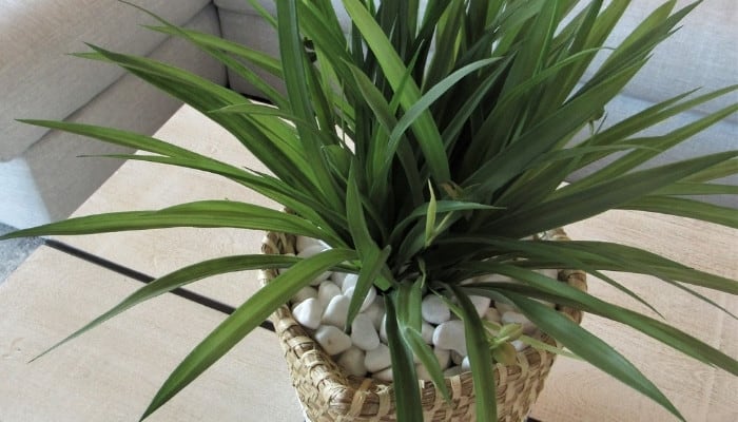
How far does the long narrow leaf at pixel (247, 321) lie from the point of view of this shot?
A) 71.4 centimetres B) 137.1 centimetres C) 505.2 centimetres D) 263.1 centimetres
A
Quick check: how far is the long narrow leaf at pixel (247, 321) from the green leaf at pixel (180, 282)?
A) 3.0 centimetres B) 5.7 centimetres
B
